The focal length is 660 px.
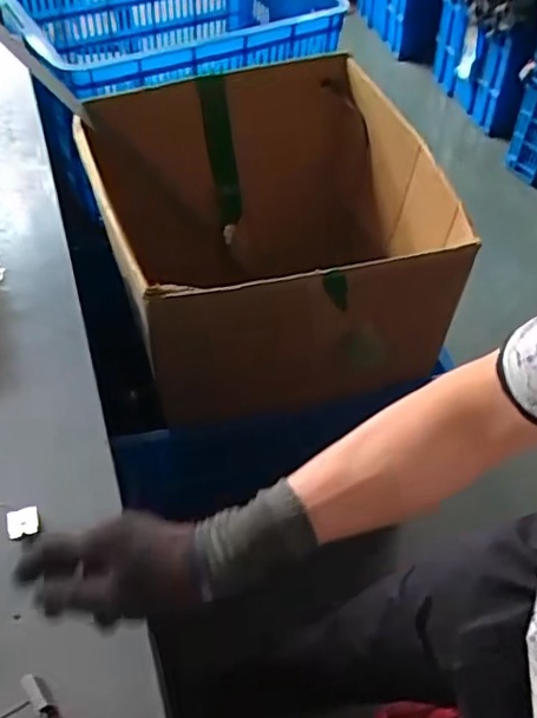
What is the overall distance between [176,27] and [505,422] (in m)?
1.638

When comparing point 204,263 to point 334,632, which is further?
point 204,263

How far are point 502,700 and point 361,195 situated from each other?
906 mm

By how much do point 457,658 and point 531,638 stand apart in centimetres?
14.9

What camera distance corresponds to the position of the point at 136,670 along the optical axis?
59.4 centimetres

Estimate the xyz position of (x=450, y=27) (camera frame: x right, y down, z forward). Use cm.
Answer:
(66.0, -119.5, 251.6)

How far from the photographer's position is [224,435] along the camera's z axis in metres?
1.121

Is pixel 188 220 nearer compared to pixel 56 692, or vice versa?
pixel 56 692

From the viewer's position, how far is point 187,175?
1.246m

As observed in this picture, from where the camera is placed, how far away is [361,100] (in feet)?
3.757

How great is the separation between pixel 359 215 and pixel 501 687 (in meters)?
0.890

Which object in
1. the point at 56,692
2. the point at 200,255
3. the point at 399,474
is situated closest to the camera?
the point at 399,474

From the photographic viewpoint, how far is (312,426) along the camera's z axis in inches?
45.47

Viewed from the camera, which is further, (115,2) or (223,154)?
(115,2)

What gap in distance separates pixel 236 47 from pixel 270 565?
1090mm

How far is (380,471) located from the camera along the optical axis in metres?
0.494

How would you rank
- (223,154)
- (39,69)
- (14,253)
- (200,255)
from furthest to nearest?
1. (200,255)
2. (223,154)
3. (39,69)
4. (14,253)

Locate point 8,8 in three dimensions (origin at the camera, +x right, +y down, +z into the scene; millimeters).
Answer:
(-542, -724, 1432)

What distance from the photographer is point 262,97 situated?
1.179 meters

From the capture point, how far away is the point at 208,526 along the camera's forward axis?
0.521 metres

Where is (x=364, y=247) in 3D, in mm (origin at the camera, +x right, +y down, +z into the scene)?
(181, -208, 1276)

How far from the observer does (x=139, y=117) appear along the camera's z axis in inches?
45.24

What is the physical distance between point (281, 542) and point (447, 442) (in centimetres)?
14.5
